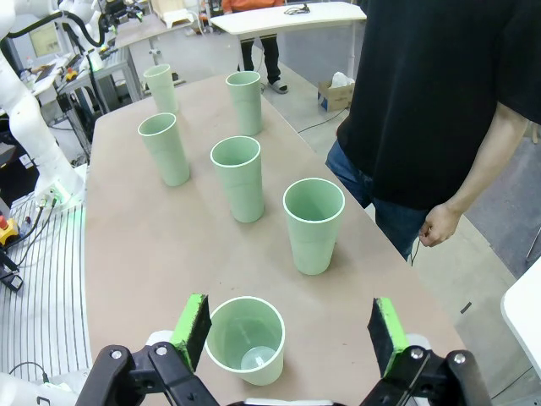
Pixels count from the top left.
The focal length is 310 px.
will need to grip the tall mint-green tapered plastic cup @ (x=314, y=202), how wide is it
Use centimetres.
7.5 cm
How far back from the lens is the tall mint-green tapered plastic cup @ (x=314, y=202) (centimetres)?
49.5 cm
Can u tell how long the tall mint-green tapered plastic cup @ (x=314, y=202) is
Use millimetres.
158 mm
